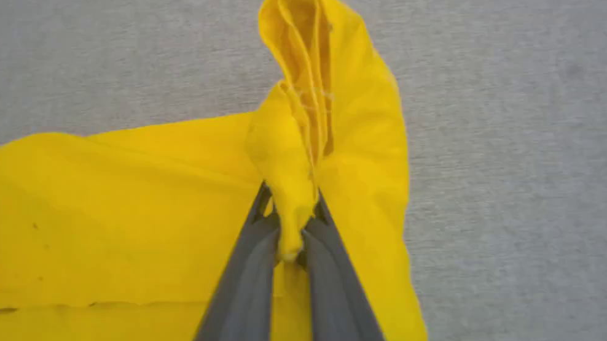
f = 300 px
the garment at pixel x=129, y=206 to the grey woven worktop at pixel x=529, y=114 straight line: 20.2 centimetres.
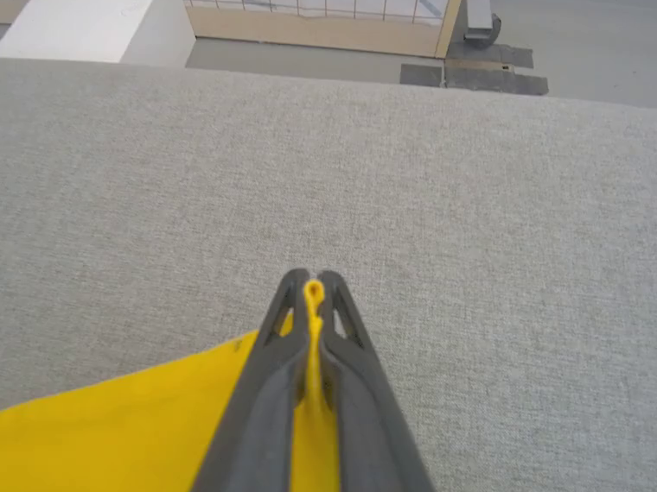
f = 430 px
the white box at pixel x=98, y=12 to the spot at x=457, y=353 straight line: 73.3 centimetres.
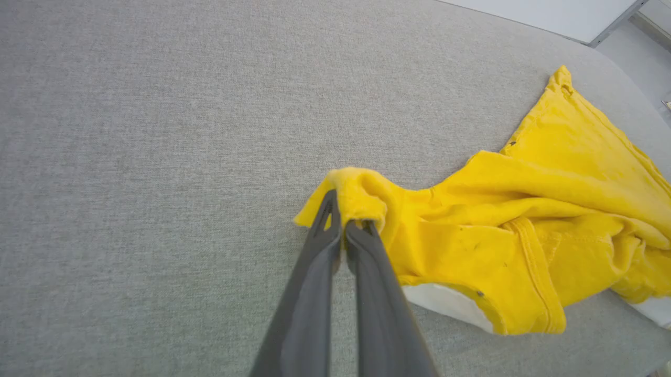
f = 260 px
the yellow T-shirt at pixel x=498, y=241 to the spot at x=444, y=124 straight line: 10.9 centimetres.
